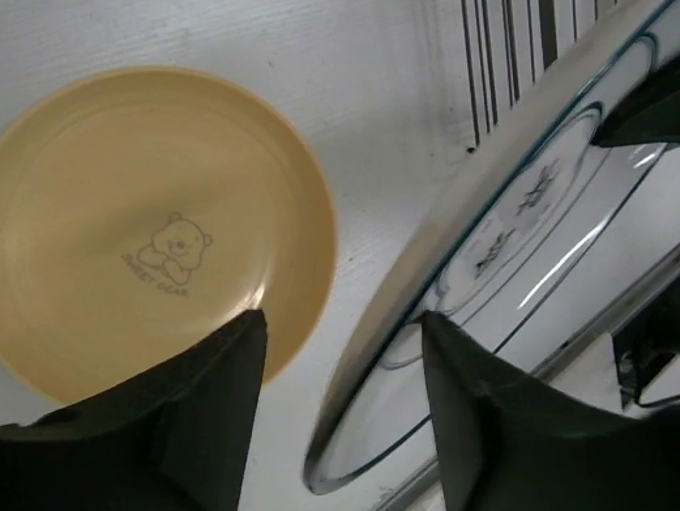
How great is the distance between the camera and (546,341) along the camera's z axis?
531mm

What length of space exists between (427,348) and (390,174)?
0.271 metres

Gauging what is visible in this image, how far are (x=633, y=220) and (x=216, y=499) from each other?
609mm

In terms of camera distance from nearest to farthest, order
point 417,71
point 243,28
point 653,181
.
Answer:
1. point 243,28
2. point 417,71
3. point 653,181

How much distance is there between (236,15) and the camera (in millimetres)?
311

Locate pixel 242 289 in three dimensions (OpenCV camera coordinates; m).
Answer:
(-0.062, 0.022, 0.329)

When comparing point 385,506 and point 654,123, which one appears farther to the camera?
point 385,506

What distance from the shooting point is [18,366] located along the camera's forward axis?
0.255 meters

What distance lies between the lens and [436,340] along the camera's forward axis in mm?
122

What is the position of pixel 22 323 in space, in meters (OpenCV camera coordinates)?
(-0.160, 0.034, 0.261)

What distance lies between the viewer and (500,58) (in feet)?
1.404

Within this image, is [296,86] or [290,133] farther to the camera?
[296,86]

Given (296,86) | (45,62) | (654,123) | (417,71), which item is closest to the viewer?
(654,123)

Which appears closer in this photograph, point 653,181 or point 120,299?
point 120,299

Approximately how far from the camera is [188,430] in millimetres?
90

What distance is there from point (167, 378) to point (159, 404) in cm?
1.4

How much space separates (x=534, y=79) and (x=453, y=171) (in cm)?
12.5

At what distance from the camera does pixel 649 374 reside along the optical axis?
0.655 metres

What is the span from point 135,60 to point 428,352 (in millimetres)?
245

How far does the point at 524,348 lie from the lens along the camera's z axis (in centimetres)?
51.3

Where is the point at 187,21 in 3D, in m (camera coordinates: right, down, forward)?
(-0.088, -0.134, 0.298)

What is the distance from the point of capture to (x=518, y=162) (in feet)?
0.371
